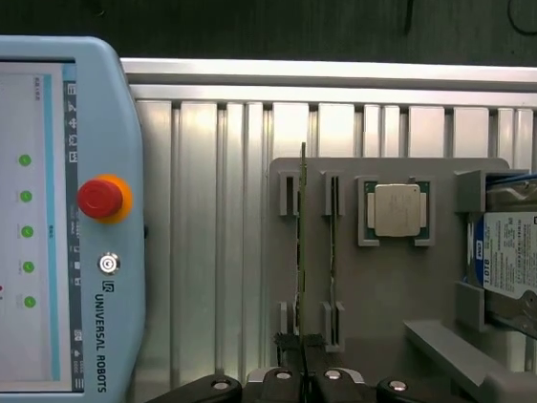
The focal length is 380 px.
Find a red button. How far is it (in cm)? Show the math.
Position in the image: (98, 197)
Endpoints: (100, 180), (100, 218)
Size in pixels = 218 − 180 = 38 px
Actual size ≈ 2.7 cm
Depth = focal length × actual size ÷ size in pixels = 380 × 2.7 ÷ 38 = 27.0 cm
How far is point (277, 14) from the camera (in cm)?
117.3
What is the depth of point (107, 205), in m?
0.269
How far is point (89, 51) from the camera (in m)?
0.282
